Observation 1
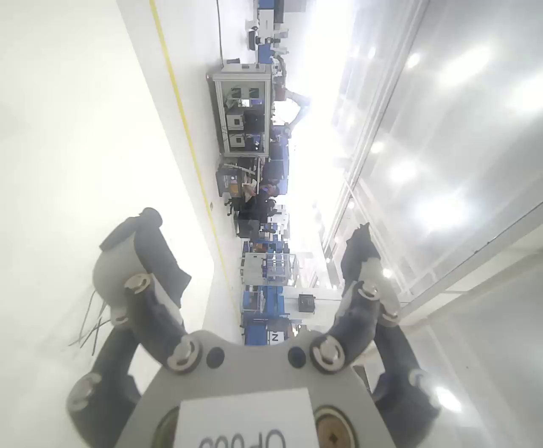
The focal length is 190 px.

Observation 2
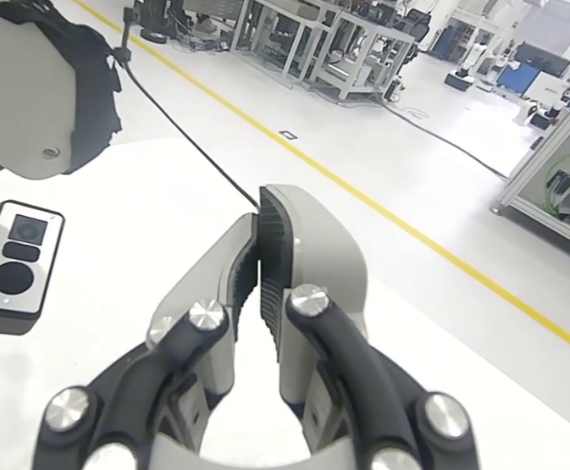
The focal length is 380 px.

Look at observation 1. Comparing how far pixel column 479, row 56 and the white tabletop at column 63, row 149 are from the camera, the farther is pixel column 479, row 56.
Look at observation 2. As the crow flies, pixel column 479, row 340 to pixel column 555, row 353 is 0.46m.
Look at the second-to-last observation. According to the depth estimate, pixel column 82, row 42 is 0.27m from the camera.
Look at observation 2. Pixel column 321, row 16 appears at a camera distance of 3.72m.
